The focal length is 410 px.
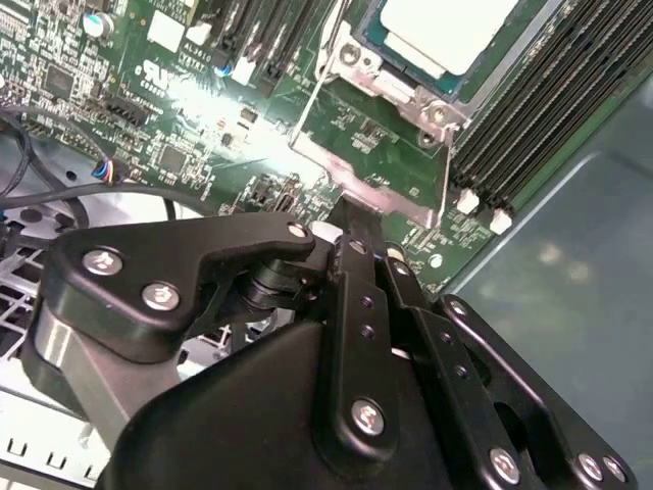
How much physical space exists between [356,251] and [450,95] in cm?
9.5

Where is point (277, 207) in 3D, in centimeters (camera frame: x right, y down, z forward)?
(-2.4, -1.7, 20.0)

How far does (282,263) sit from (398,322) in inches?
1.39

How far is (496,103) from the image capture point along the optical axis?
0.595 ft

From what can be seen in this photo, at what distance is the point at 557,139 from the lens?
0.188 metres

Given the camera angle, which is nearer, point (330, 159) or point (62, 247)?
point (62, 247)

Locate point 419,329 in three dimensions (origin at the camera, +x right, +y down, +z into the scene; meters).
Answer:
(0.023, 0.021, 0.099)

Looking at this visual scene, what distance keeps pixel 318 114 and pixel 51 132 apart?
134mm

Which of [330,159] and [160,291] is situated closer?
[160,291]

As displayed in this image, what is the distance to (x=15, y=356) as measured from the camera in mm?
178

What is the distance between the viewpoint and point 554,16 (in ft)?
0.536

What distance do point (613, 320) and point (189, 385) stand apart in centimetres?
25.4

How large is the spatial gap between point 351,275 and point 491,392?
0.049 meters

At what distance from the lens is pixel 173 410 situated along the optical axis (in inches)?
2.31

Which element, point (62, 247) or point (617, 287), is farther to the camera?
point (617, 287)

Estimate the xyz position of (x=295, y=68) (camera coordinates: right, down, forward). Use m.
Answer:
(-0.013, -0.077, 0.179)

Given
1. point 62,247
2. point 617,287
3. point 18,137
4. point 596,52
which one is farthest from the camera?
point 617,287

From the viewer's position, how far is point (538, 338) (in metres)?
0.240

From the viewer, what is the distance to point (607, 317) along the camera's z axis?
23.1 centimetres

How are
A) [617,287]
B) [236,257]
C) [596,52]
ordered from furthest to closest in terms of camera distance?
[617,287] → [596,52] → [236,257]

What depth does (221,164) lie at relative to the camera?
20.4 cm

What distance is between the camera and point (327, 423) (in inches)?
2.50

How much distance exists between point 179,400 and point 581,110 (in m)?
0.201
